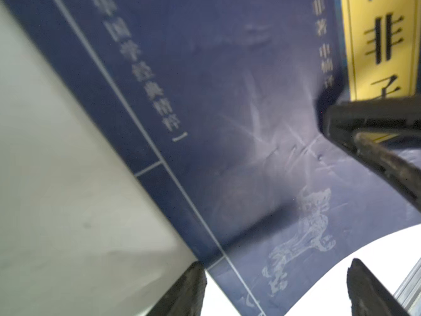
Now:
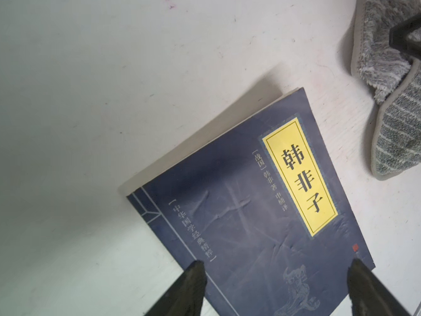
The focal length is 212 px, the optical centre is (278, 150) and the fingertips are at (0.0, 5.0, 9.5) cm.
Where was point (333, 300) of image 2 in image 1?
[352, 244]
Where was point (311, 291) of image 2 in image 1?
[329, 228]
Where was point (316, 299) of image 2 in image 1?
[332, 238]
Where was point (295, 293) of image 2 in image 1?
[308, 226]
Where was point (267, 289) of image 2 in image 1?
[269, 211]
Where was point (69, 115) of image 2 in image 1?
out of view
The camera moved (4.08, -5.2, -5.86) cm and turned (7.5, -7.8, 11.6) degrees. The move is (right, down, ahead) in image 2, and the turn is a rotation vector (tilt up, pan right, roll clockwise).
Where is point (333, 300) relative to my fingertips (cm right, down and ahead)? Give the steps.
Match in image 1: (352, 244)
Lens distortion: small
Without the rotation = (352, 244) rotated by (-7.5, 7.8, -11.6) degrees = (416, 264)
Shift in x = 416 - 333 = 83 px
Pixels from centre = 416 - 278 = 138 px
Depth = (focal length * move right - pixels from centre * move ahead) / shift = (212 * 4.08 - 138 * (-5.86)) / 83 = (864.96 - (-808.68)) / 83 = 1673.64 / 83 = 20.2 cm
Right of the camera ≈ 5.2 cm
Down from the camera ≈ 13.4 cm
Offset = (right, down, depth) - fingertips = (5.2, 13.4, 20.2) - (0.0, 5.0, 9.5) = (5.2, 8.4, 10.7) cm
Between the fingers? no
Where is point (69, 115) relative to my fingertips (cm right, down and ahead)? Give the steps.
Match in image 1: out of view, so can't triangulate
Depth ≈ 11.5 cm
Right of the camera = (x - centre x) * depth / focal length = (69 - 278) * 11.5 / 212 = -11.3 cm
Down from the camera = (y - centre y) * depth / focal length = (115 - 150) * 11.5 / 212 = -1.9 cm
Offset = (right, down, depth) - fingertips = (-11.3, -1.9, 11.5) - (0.0, 5.0, 9.5) = (-11.3, -6.9, 2.0) cm
Between the fingers? no
